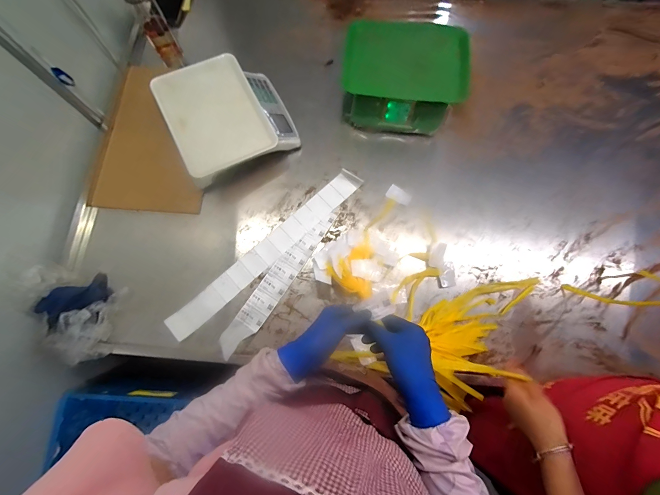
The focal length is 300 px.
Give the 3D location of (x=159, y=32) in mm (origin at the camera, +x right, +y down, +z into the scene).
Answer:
(-463, -584, 804)

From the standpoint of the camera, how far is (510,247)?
702 mm

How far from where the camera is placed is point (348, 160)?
76.6 cm

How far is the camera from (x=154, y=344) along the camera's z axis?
0.626m

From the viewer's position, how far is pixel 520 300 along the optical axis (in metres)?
0.661

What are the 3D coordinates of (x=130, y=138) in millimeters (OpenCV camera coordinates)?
(-556, -304, 823)

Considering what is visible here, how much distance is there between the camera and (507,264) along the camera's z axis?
0.690m

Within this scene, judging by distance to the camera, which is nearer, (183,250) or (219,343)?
(219,343)

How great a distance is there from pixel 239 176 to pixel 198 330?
385 millimetres

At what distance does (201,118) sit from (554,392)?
3.019 ft

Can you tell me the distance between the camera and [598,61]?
2.654ft

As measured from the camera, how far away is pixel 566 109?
0.776 metres

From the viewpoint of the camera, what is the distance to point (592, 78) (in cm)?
79.3

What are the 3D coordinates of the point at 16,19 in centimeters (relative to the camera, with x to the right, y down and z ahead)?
(-61.6, -44.8, 58.2)

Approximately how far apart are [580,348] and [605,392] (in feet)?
0.670

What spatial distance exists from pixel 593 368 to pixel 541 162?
0.485 m

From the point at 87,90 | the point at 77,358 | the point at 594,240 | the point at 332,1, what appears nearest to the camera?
the point at 77,358

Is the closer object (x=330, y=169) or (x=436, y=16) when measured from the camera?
(x=330, y=169)

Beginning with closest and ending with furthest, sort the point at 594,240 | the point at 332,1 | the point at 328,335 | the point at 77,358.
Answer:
the point at 328,335, the point at 77,358, the point at 594,240, the point at 332,1

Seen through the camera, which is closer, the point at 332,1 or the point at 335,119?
the point at 335,119

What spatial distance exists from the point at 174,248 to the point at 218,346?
26.3 cm

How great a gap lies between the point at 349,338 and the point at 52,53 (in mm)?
926

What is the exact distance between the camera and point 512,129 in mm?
760
